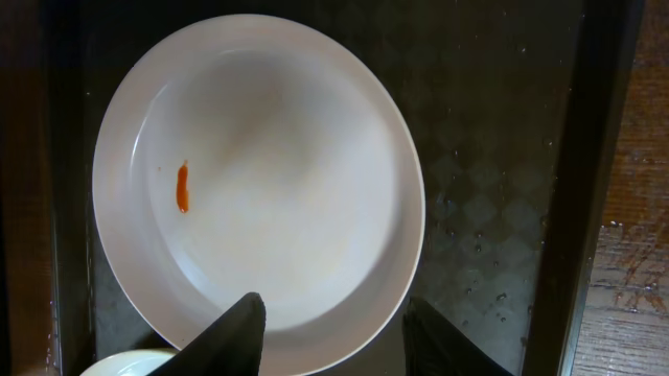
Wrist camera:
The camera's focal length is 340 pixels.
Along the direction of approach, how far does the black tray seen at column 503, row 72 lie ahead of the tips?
0.094 meters

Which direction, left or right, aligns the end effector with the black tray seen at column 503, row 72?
right

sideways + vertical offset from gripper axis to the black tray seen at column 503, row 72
right: 0.080 meters, up: 0.054 meters

